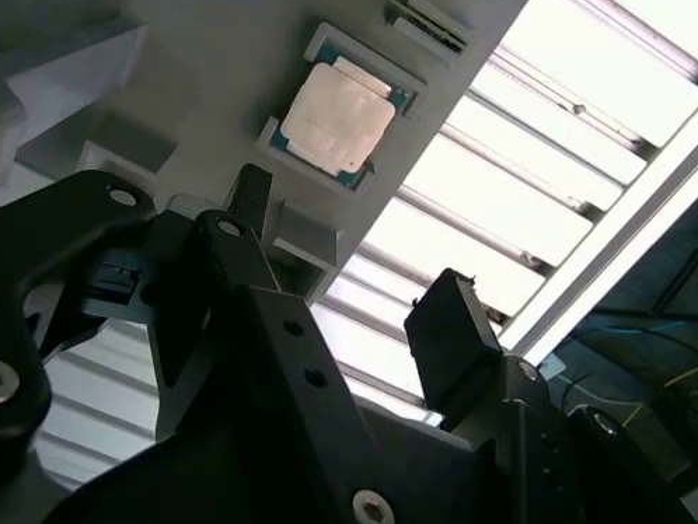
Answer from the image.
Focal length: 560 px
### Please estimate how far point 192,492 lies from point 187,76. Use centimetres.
23.3cm

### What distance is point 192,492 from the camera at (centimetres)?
The depth is 6.5cm.

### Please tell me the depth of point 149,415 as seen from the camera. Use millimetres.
I'd estimate 369mm.

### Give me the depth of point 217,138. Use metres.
Its depth is about 0.273m.

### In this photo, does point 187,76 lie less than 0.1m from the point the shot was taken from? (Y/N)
N

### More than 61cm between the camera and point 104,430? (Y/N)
N

